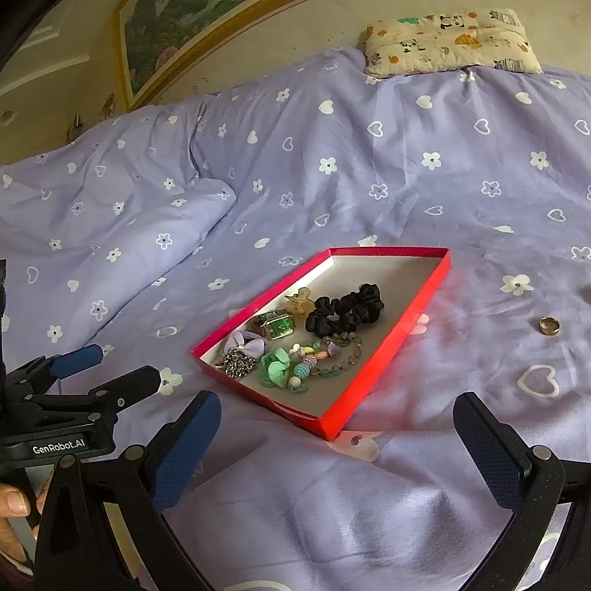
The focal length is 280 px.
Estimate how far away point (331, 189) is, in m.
0.599
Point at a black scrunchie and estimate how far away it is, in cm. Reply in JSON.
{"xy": [355, 308], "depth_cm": 28.5}
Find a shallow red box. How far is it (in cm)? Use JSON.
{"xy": [408, 276], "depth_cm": 35.7}
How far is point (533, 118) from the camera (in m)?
0.366
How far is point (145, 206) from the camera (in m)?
0.686
